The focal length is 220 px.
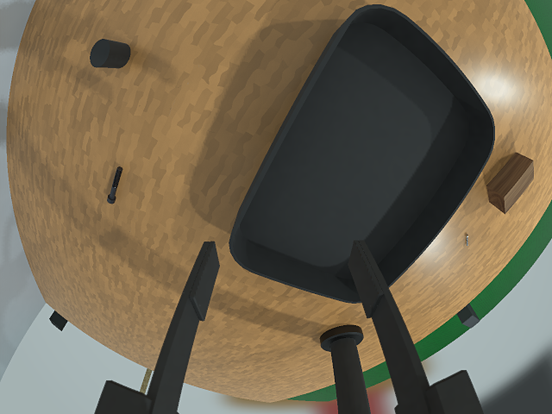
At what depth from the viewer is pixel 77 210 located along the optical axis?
246 mm

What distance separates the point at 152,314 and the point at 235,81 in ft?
1.464

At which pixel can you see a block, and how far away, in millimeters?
(511, 182), 178 millimeters

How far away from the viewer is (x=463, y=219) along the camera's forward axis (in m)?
0.245

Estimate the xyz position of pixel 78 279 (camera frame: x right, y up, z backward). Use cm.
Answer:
(-46.1, -16.8, -33.5)

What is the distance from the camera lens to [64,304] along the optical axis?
0.424 meters

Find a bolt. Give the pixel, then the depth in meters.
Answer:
(115,186), 0.217 meters

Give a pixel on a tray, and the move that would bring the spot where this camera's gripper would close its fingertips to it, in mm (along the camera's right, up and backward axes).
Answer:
(365,159), offset (88, 74, -98)

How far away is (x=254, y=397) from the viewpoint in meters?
0.687

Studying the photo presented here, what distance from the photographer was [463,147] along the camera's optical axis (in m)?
0.192

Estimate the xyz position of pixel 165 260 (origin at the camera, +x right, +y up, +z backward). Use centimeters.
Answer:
(-16.2, -7.8, -28.2)

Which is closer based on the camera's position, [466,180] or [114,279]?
[466,180]

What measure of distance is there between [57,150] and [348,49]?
0.400m

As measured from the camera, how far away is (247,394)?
66.2 centimetres

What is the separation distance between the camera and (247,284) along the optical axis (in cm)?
29.9

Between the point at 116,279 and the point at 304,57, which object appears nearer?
the point at 304,57

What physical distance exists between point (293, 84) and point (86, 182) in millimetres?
299

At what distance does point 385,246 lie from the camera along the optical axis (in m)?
0.261

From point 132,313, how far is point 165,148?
1.315ft

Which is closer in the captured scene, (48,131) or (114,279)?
(48,131)

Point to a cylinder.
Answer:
(109, 54)
